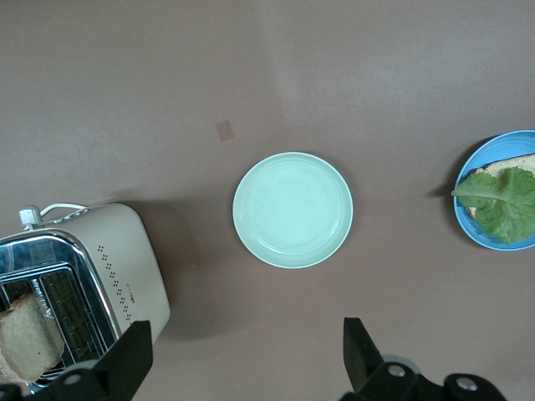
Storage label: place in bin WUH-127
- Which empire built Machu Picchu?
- The Inca Empire built Machu Picchu.
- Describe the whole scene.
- A pale green plate sits empty in the middle of a greyish surface. On the left is a cream and silver toaster with a slice of bread in it, and on the right is a blue plate holding bread and a green leaf. Two dark gripper fingers reach in from the bottom edge.
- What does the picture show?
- It shows a robot gripper's view of a toaster with bread, an empty pale green plate, and a blue plate with bread and a lettuce-like leaf.
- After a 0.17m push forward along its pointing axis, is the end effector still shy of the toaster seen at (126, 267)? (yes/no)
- Yes.
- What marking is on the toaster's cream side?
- It has rows of small dark dots.
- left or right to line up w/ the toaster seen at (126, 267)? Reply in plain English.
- The side of the gripper that the toaster seen at (126, 267) is on is the left.
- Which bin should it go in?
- Bin WUH-127.
